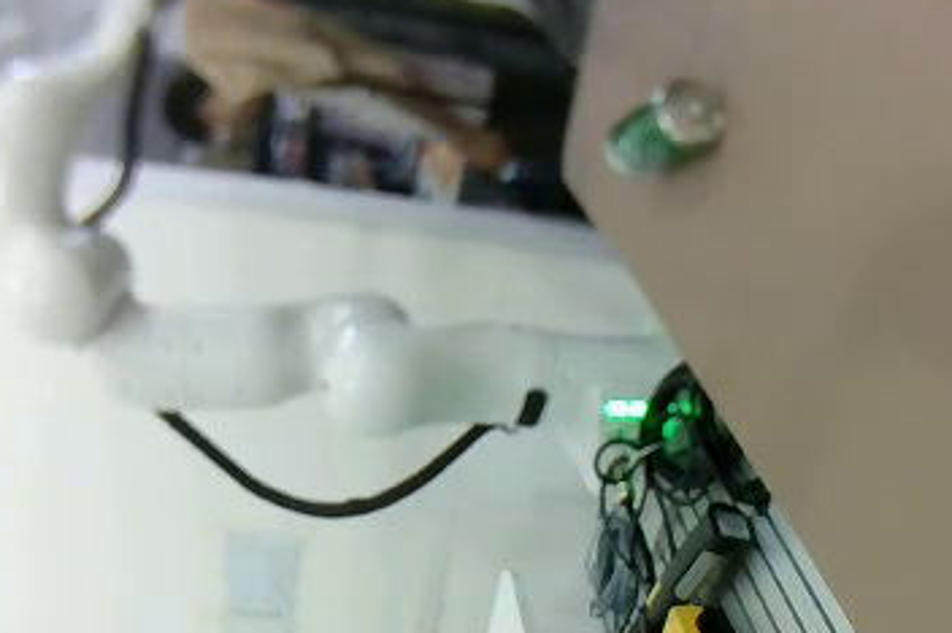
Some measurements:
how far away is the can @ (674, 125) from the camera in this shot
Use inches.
Maybe 27.3 inches.
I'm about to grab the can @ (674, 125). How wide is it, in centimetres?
It's about 5.5 centimetres across.
